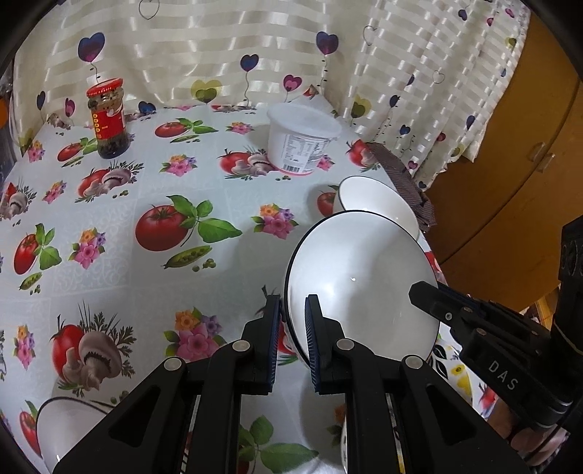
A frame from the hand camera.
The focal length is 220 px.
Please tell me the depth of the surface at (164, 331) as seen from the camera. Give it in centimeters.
17.6

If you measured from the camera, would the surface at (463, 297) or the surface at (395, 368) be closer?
surface at (395, 368)

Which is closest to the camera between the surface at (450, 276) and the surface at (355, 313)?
surface at (355, 313)

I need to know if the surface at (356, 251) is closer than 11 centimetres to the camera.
no

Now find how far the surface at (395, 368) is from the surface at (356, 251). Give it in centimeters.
10.8

